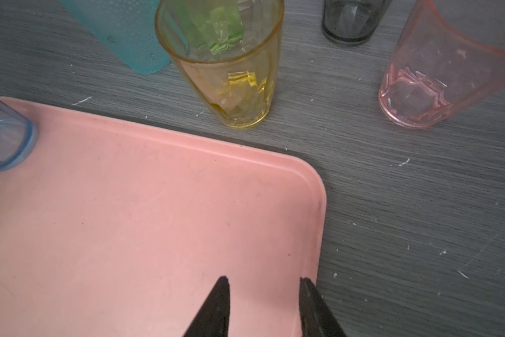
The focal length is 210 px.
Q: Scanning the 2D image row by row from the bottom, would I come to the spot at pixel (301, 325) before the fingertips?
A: yes
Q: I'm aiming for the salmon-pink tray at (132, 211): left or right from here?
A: left
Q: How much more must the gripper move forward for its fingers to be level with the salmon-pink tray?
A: approx. 9.0 cm
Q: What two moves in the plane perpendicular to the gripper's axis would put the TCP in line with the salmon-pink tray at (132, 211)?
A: 12.0 cm left and 2.7 cm down
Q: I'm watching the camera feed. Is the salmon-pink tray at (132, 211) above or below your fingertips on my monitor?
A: above
